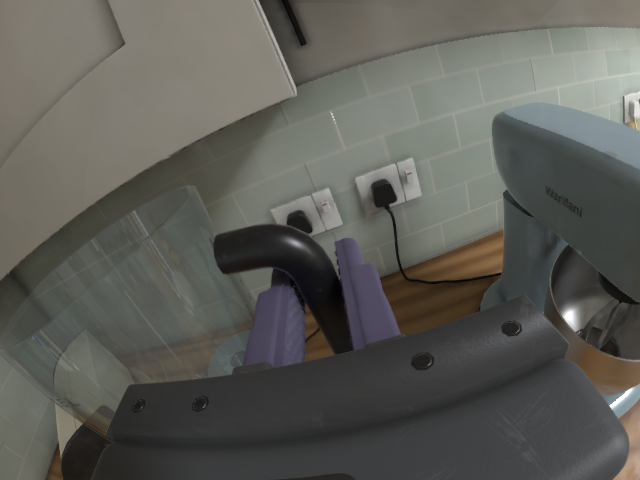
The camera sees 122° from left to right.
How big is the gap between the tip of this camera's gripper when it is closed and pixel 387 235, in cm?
49.5

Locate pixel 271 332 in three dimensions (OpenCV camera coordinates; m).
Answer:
(-0.016, 0.031, 0.096)

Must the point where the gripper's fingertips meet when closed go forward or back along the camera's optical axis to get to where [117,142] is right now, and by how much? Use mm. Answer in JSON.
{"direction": "forward", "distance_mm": 42}

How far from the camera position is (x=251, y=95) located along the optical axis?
0.628ft

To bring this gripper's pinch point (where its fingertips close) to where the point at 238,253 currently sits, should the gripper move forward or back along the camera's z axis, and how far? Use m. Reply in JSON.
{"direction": "back", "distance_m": 0.040}

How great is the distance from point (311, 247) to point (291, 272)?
0.01m

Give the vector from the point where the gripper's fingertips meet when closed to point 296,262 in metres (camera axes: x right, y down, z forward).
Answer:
(-0.008, -0.004, -0.039)

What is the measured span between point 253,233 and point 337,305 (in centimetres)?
4.6

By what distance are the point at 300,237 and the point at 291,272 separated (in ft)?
0.05

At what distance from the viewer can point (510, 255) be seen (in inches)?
15.99

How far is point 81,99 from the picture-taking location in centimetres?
17.1

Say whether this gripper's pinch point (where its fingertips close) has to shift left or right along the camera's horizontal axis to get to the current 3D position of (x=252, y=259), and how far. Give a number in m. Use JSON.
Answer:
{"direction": "left", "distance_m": 0.025}

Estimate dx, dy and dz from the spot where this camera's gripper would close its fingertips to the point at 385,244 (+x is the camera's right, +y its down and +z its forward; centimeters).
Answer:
(14.1, -0.2, 48.5)

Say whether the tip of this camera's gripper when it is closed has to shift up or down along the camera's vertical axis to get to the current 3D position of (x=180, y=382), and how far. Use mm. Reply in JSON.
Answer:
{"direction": "down", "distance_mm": 25}

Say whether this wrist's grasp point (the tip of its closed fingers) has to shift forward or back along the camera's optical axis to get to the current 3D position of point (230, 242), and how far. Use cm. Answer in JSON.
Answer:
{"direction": "back", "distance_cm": 3.9}

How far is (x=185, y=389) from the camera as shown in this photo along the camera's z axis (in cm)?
6.4

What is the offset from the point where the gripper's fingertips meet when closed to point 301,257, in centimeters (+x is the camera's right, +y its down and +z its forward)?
(-0.7, -0.5, -4.0)

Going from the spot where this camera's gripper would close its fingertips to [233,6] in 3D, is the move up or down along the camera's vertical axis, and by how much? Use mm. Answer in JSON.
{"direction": "up", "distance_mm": 171}

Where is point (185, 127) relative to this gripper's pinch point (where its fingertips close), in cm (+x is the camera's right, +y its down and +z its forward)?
(-9.9, -9.5, 4.5)

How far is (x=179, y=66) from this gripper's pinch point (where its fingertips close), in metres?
0.17
